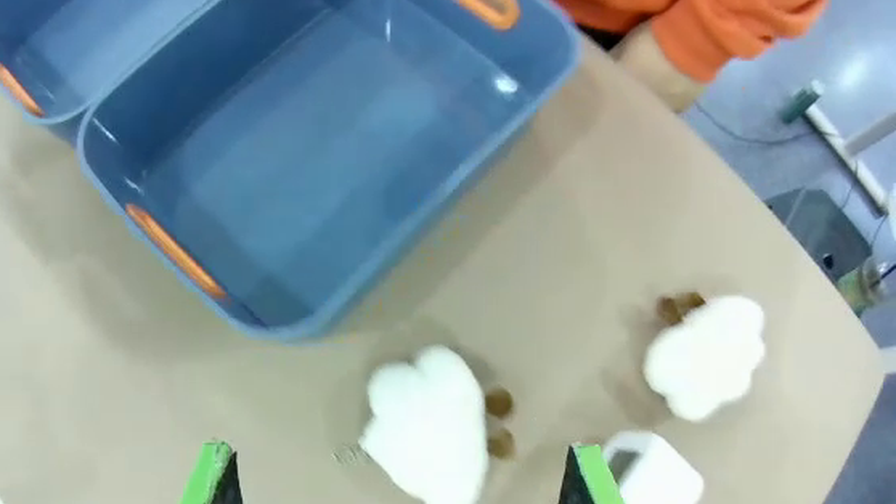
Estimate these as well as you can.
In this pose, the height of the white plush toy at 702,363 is 4.1 cm.
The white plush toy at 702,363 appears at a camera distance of 35.4 cm.
